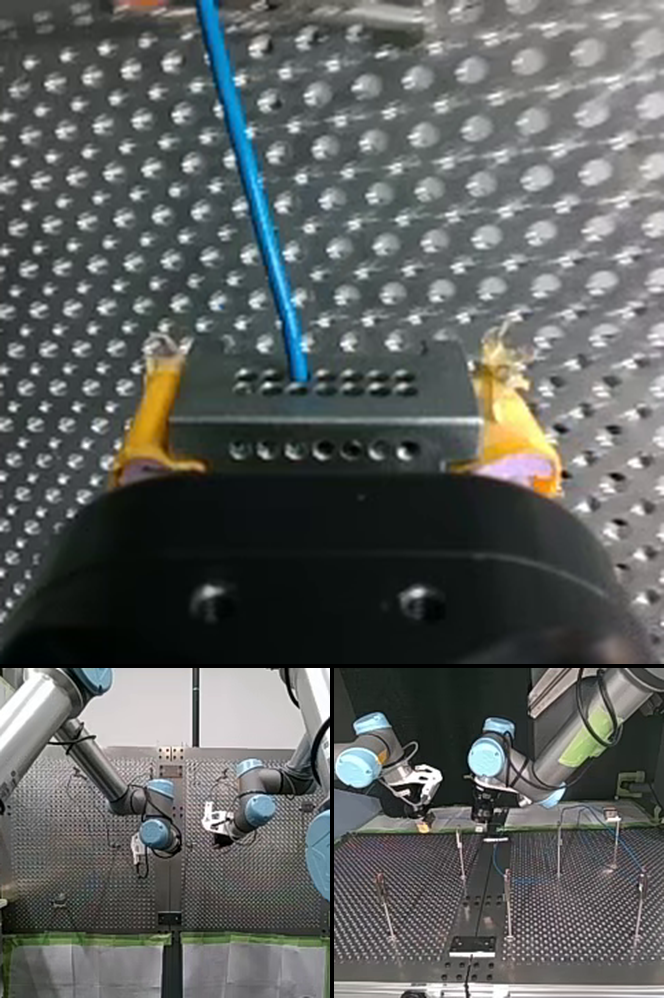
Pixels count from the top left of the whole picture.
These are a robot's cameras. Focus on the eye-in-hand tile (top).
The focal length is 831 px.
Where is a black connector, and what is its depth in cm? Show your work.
Location: (319, 427)
Endpoints: (173, 407), (477, 407)
Size in the image = 477 - 173 = 304 px
True size: about 4.1 cm
Distance = focal length * true size / size in the image = 831 * 4.1 / 304 = 11.2 cm
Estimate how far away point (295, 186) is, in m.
0.34
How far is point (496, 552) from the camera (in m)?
0.08
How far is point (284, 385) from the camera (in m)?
0.12
